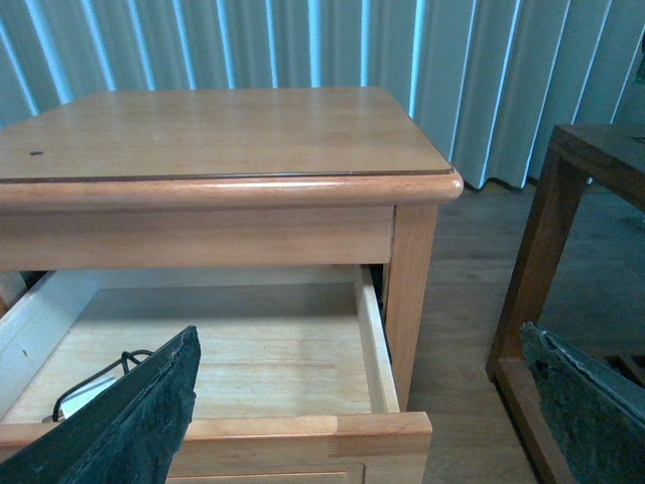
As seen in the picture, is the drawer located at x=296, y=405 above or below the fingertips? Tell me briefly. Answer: In the picture, the drawer located at x=296, y=405 is below the fingertips.
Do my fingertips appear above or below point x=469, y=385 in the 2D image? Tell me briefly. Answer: The fingertips appear above point x=469, y=385 in the 2D image.
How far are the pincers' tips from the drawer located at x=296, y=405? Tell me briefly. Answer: Distance from the fingertips to the drawer: 30.1 centimeters.
